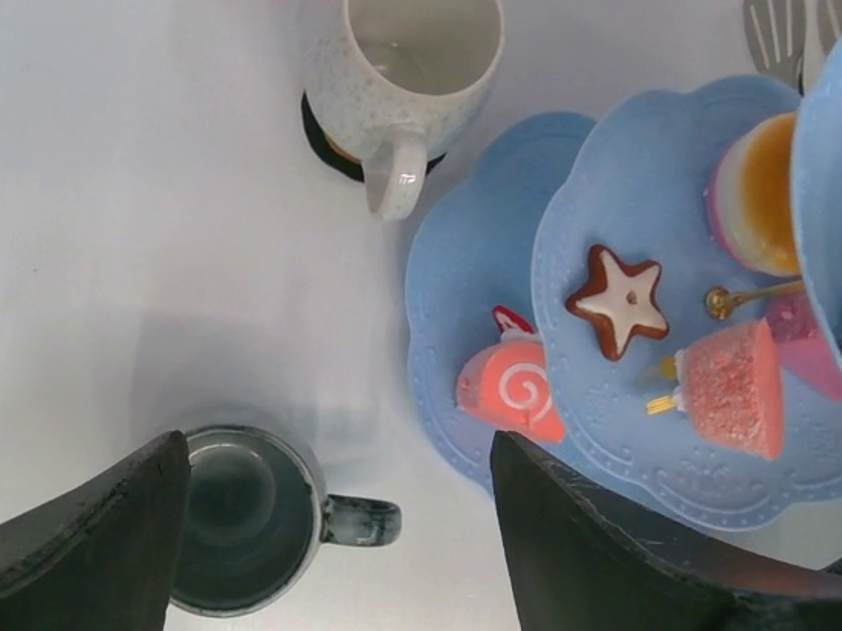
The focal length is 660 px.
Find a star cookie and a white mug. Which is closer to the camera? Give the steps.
Star cookie: pixel (612, 301), depth ≈ 27.8 cm
White mug: pixel (399, 54), depth ≈ 36.6 cm
Compare the depths: 27.8 < 36.6
Closer: star cookie
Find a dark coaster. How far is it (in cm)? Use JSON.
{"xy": [350, 168], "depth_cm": 37.4}
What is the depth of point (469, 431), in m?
0.374
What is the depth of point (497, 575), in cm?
38.5
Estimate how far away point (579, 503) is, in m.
0.098
